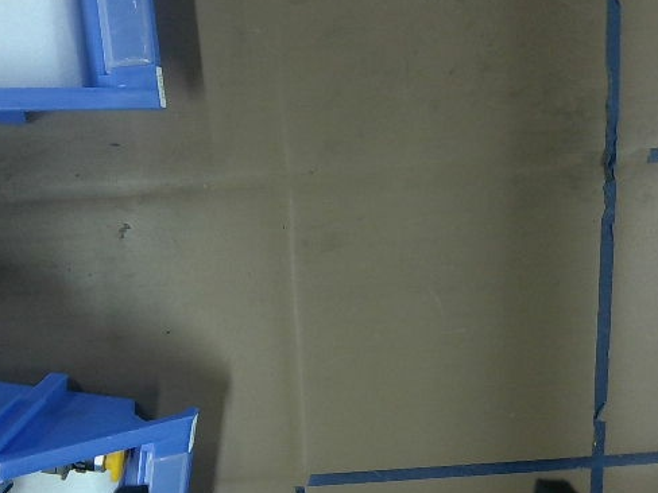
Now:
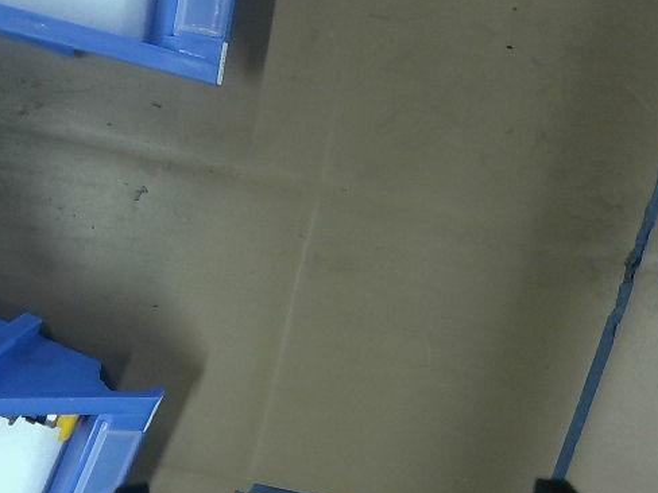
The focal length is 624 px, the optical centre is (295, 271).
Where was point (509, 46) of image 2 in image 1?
out of view
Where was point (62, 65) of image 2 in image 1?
[18, 133]
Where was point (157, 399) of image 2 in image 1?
[192, 418]
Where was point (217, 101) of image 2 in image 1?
[169, 124]
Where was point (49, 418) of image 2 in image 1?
[96, 462]
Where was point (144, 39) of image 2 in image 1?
[84, 85]
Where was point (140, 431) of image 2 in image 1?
[186, 452]
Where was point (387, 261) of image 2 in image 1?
[373, 228]
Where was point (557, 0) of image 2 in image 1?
out of view
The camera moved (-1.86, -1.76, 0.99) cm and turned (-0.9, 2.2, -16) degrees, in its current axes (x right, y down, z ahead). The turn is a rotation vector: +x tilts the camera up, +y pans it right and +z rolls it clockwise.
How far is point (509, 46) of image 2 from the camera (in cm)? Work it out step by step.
Match in image 1: out of view, so can't triangulate
Depth by eye: about 41.7 cm
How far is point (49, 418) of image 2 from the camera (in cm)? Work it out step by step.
Match in image 1: (96, 462)
Lens distortion: small
With the camera's turn undone = (96, 462) rotated by (0.9, -2.2, 16) degrees = (26, 388)
Shift in y = 388 - 418 = -30 px
Pixels from centre = 388 - 271 = 117 px
Depth = (focal length * move down - pixels from centre * move ahead) / shift = (624 * (-1.76) - 117 * 0.99) / (-30) = (-1098.24 - 115.83) / (-30) = -1214.07 / (-30) = 40.5 cm
